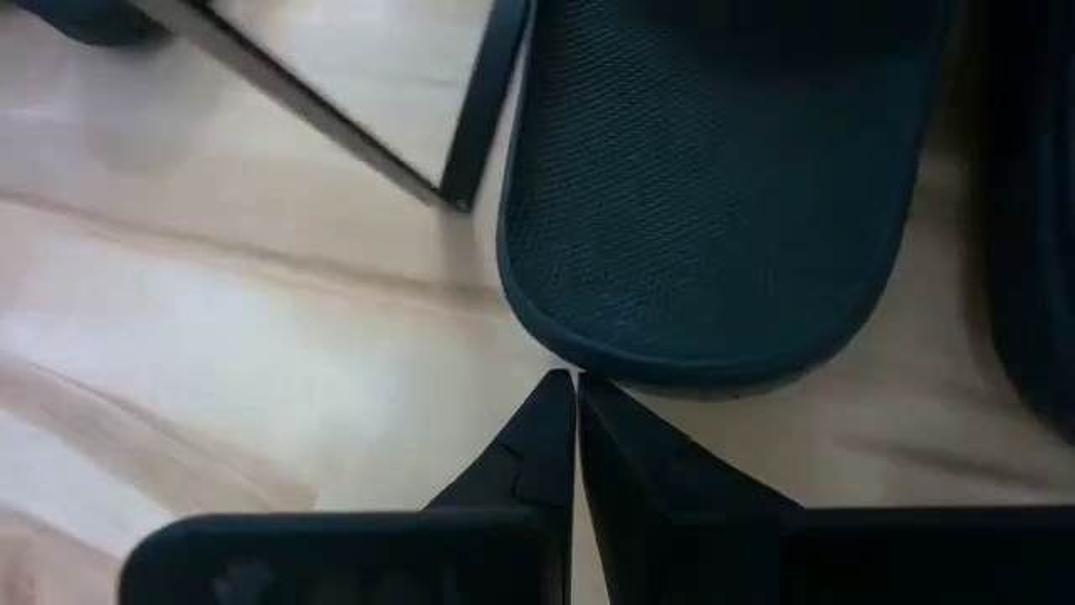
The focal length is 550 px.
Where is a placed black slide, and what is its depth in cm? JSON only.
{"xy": [723, 118], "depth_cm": 11.4}
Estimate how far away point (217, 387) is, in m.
0.161
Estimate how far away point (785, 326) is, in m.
0.103
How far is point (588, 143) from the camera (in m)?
0.119
